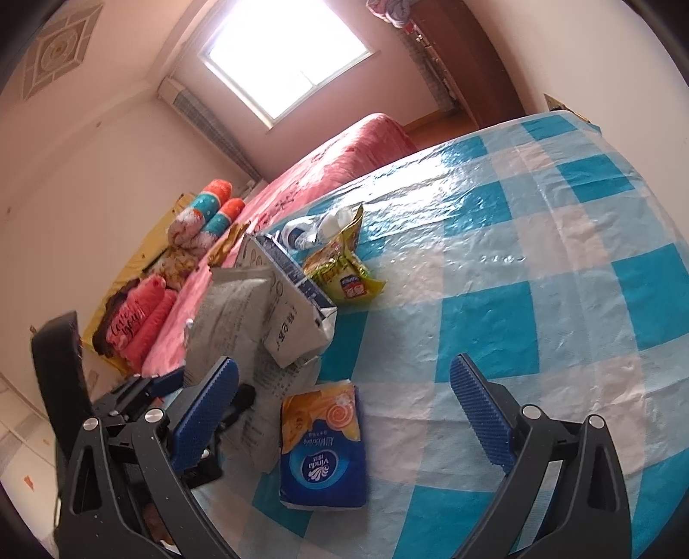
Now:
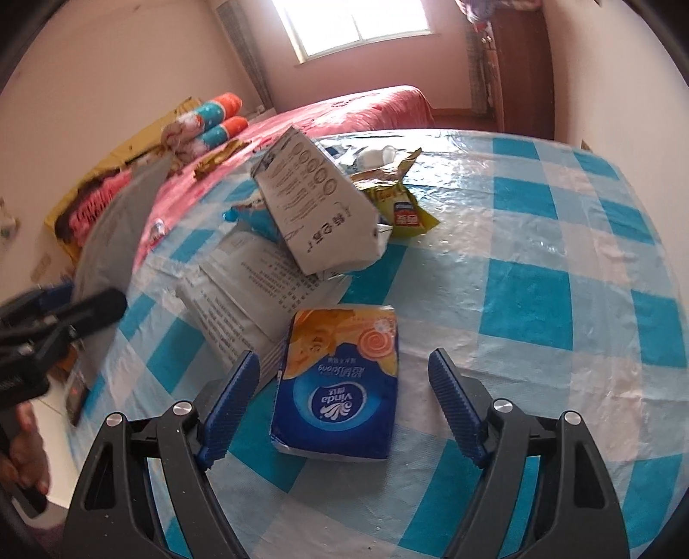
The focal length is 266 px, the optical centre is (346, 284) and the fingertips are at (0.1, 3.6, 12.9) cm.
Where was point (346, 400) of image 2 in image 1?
[325, 464]
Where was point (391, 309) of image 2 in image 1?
[349, 383]
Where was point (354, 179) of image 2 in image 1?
[308, 265]
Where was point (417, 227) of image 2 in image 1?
[366, 295]
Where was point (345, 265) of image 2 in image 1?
[307, 354]
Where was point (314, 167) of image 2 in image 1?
[266, 271]
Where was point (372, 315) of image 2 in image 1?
[334, 392]
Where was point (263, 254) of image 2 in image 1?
[256, 353]
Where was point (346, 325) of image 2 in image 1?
[316, 405]
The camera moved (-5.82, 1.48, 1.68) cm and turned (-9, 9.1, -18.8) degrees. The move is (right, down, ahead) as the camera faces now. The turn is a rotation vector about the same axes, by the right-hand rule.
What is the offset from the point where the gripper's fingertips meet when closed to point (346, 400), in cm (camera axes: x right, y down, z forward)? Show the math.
Match in image 1: (325, 464)
Lens distortion: too large to triangulate
Depth: about 10.9 cm
Right of the camera: about 0.0 cm
Down from the camera: about 5.1 cm
From the fingertips = (right, down, depth) - fingertips = (0.0, 5.1, 10.9) - (0.1, 3.6, 12.9) = (-0.1, 1.5, -2.0) cm
Between the fingers? yes
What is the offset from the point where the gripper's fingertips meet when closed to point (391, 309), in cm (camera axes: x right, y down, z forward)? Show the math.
Match in image 1: (349, 383)
Lens distortion: small
Without the rotation = (349, 383) rotated by (9, -9.1, 18.8) degrees = (283, 329)
Parallax in x = 283 - 391 = -108 px
Pixels from centre = 283 - 346 = -63 px
Depth = (focal length * move right - pixels from centre * move ahead) / parallax = (266 * (-5.82) - (-63) * 1.68) / (-108) = (-1548.12 - (-105.84)) / (-108) = -1442.28 / (-108) = 13.4 cm
Right of the camera = (x - centre x) * depth / focal length = (391 - 346) * 13.4 / 266 = 2.3 cm
Down from the camera = (y - centre y) * depth / focal length = (309 - 284) * 13.4 / 266 = 1.3 cm
From the fingertips = (right, down, depth) - fingertips = (2.3, 1.3, 13.4) - (0.1, 3.6, 12.9) = (2.2, -2.3, 0.5) cm
Between the fingers? no
